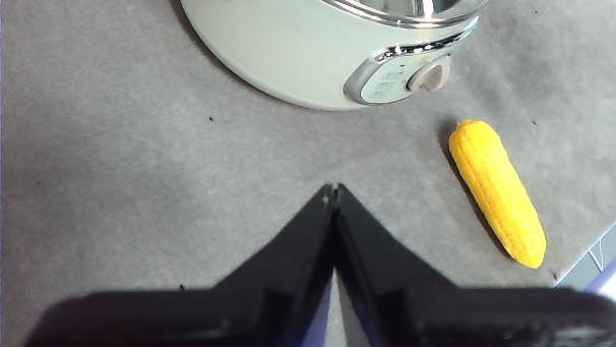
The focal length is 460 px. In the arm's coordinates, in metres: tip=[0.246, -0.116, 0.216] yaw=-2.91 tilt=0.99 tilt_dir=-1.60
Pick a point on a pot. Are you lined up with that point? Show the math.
Pot: at (296, 35)
Going straight down, the gripper lands at: (215, 319)
Gap right in the image ~ 0.014 m
Gap up in the image ~ 0.154 m
Image right, in the arm's axes = (cos(yaw), sin(yaw)) = (cos(-2.91), sin(-2.91)) = (-0.973, -0.230)
Image up, in the arm's axes = (-sin(yaw), cos(yaw)) = (0.230, -0.973)
Move = gap right * image right + gap up * image up = 0.014 * (-0.973, -0.230) + 0.154 * (0.230, -0.973) = (0.022, -0.153) m
Target = tip + move = (0.246, -0.116) + (0.022, -0.153) = (0.268, -0.269) m
Distance to move = sqrt(0.022**2 + (-0.153)**2) = 0.155 m
Lined up (within 0.02 m)? 0.155 >= 0.02, so no
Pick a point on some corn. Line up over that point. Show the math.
Corn: at (497, 191)
Going straight down, the gripper lands at: (215, 319)
Gap right in the image ~ 0.221 m
Gap up in the image ~ 0.107 m
Image right, in the arm's axes = (cos(yaw), sin(yaw)) = (cos(-2.91), sin(-2.91)) = (-0.973, -0.230)
Image up, in the arm's axes = (-sin(yaw), cos(yaw)) = (0.230, -0.973)
Move = gap right * image right + gap up * image up = 0.221 * (-0.973, -0.230) + 0.107 * (0.230, -0.973) = (-0.190, -0.155) m
Target = tip + move = (0.246, -0.116) + (-0.190, -0.155) = (0.056, -0.271) m
Distance to move = sqrt((-0.190)**2 + (-0.155)**2) = 0.245 m
Lined up before moving (within 0.02 m)? 0.245 >= 0.02, so no
